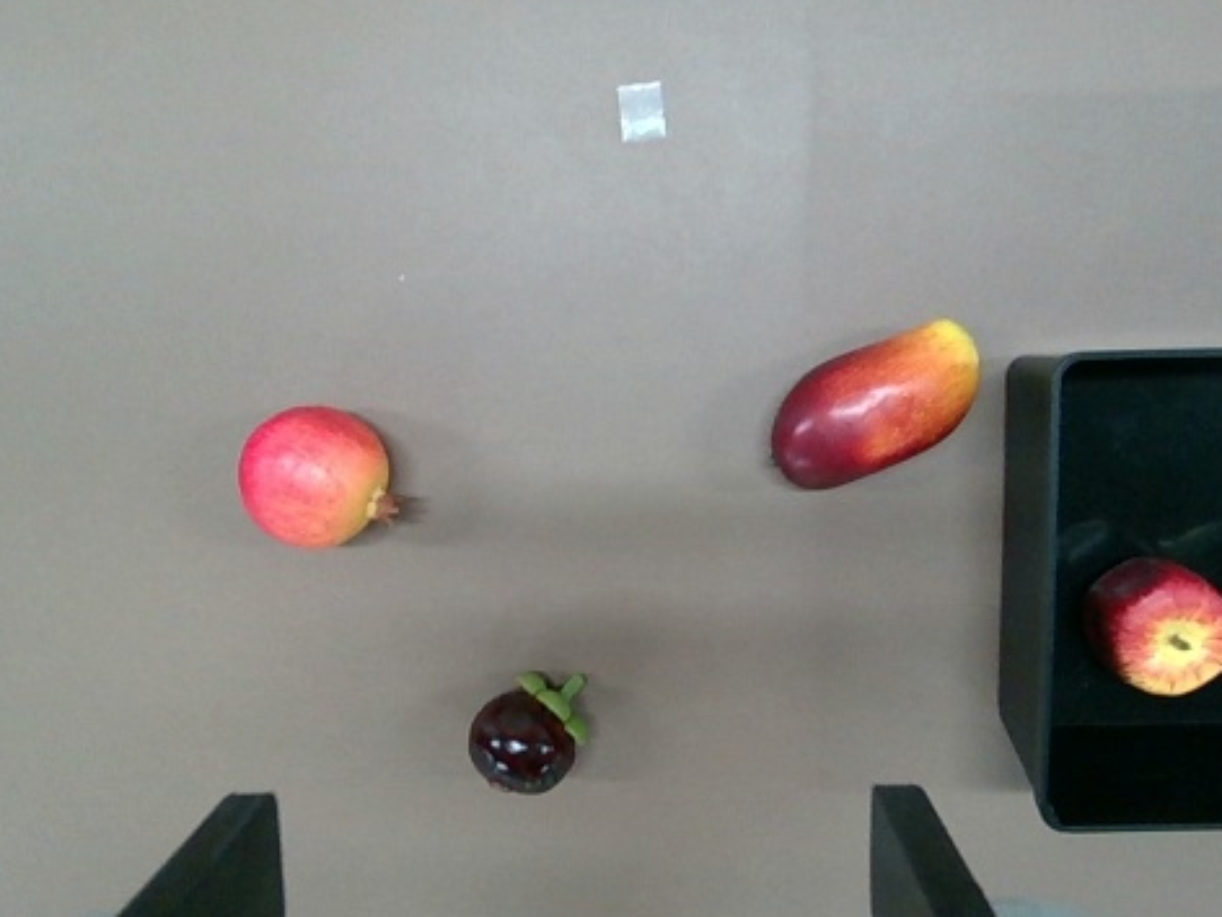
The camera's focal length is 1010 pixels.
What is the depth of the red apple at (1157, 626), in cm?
52.8
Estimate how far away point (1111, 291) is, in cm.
55.5
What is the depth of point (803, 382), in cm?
53.7
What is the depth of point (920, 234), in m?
0.553
